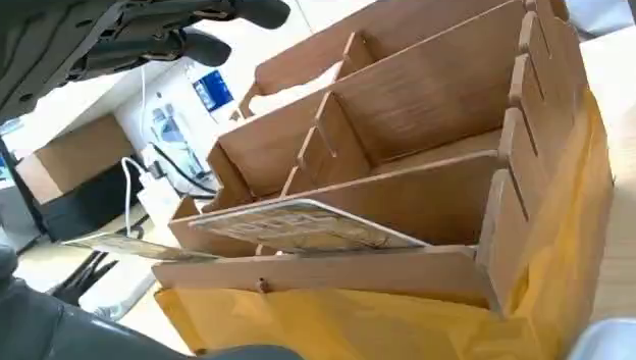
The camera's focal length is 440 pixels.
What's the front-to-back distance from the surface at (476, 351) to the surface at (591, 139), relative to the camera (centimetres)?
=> 6.5
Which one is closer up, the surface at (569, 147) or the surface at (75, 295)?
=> surface at (569, 147)
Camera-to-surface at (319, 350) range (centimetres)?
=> 18.1
